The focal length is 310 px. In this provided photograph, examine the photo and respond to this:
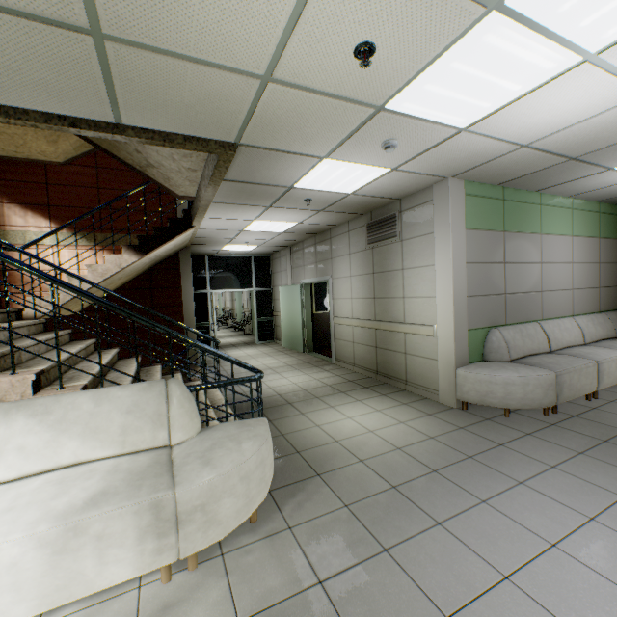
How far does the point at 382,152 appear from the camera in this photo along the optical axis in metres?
3.44

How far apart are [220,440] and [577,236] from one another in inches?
281

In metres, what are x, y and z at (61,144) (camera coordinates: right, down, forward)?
(-5.22, -3.47, 6.51)

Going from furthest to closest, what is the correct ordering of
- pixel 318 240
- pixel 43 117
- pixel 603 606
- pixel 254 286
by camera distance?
pixel 254 286, pixel 318 240, pixel 43 117, pixel 603 606

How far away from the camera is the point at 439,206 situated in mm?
4512

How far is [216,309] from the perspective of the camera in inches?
952

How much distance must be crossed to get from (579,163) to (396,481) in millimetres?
4590

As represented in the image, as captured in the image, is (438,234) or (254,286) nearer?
(438,234)

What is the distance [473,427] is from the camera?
384cm

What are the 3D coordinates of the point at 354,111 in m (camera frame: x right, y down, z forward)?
(0.39, -1.68, 2.62)

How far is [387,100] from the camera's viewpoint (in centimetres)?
252

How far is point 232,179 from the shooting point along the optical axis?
4016mm

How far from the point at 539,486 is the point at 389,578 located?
5.58 feet

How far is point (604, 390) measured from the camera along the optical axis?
192 inches

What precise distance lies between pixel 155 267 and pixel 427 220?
6808mm

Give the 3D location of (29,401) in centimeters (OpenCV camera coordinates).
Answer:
(-198, 66, 219)

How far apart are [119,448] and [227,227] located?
522 centimetres

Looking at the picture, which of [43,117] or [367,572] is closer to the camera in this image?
[367,572]

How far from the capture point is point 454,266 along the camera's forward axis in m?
4.41

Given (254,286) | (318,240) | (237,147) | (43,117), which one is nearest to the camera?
(43,117)

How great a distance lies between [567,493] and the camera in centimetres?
257

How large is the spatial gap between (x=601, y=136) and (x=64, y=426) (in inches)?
223

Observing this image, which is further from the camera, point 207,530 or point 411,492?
point 411,492
